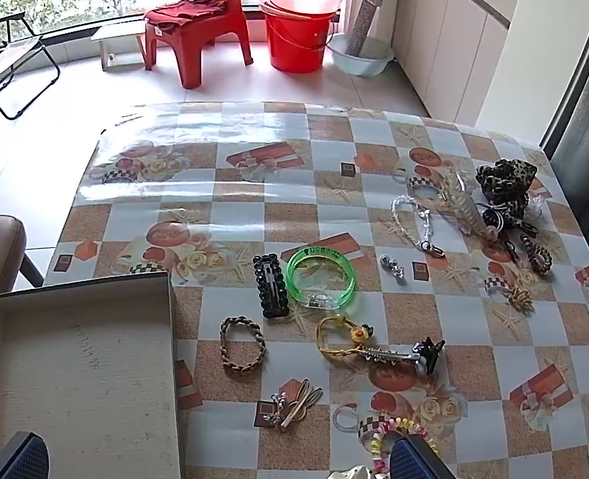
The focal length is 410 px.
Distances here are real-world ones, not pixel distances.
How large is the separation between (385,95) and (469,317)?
4.985ft

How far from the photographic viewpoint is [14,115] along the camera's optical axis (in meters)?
1.55

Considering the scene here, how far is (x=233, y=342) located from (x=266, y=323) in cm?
3.9

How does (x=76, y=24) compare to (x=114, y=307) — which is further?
(x=76, y=24)

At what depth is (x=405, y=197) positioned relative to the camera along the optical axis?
1.746ft

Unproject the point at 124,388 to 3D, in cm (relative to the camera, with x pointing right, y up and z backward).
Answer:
(-15.7, -13.7, -33.9)

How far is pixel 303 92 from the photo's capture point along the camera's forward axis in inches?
66.50

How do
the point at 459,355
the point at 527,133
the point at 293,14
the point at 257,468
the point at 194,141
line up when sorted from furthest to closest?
the point at 293,14, the point at 527,133, the point at 194,141, the point at 459,355, the point at 257,468

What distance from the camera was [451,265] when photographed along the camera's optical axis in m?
0.47

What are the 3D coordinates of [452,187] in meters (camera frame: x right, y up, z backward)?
(0.223, 0.079, -0.545)

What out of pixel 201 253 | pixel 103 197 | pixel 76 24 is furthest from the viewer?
pixel 76 24

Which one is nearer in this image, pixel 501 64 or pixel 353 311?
pixel 353 311

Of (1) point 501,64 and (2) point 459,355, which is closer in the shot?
(2) point 459,355

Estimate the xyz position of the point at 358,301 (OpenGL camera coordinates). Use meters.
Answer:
(0.069, -0.064, -0.429)

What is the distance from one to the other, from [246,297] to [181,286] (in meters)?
0.07

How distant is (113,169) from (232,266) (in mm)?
241

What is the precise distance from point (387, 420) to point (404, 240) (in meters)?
0.22

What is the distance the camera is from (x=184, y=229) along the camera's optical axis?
471 mm

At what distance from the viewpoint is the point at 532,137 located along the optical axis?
2.418 feet

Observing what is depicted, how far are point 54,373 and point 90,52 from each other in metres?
2.14

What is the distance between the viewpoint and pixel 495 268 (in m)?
0.48

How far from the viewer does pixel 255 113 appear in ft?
2.00

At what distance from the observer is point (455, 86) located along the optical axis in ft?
4.22
